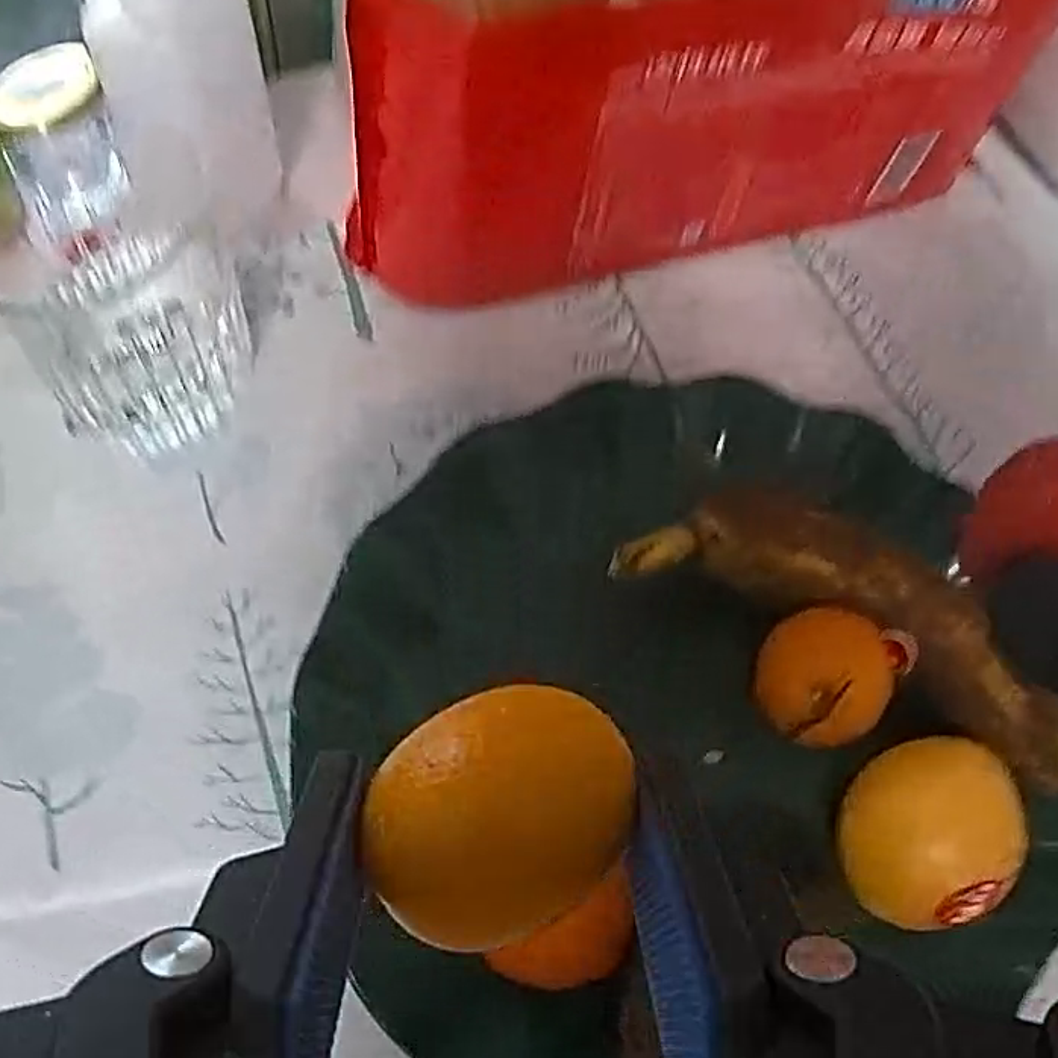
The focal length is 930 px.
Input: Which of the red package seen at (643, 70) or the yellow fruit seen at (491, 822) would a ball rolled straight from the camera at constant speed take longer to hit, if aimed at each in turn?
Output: the red package
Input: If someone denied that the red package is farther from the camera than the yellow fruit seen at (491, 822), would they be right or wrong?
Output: wrong
